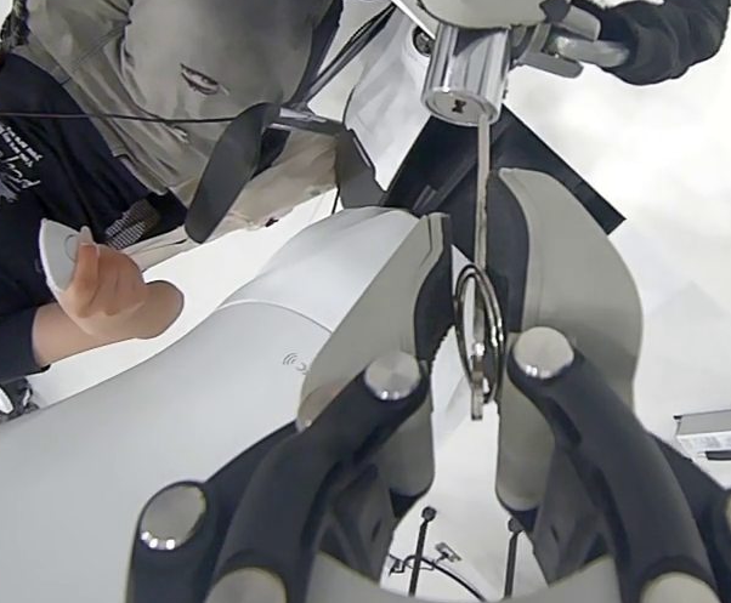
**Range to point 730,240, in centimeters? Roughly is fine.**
37 cm

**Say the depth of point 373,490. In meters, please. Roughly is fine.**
0.08 m

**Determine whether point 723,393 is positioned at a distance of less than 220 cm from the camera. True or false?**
true

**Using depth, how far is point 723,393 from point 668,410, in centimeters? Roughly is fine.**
17 cm

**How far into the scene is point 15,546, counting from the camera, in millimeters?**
300 mm

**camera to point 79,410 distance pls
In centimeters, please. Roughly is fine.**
39 cm

